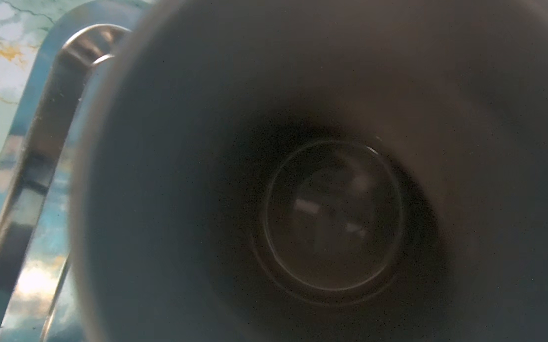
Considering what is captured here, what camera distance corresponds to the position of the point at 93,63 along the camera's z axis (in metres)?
0.18

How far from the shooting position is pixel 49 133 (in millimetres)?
181

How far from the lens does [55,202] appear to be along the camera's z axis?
181mm

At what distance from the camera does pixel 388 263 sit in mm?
138

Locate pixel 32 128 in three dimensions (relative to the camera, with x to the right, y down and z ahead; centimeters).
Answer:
(-11.6, -1.8, 17.7)

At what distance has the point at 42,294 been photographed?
17.7 centimetres

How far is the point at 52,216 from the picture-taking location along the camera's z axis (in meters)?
0.18

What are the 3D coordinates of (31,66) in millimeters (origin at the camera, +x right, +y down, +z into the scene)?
(-125, -50, 193)

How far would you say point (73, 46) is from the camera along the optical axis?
179 millimetres

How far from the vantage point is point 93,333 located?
5.6 cm
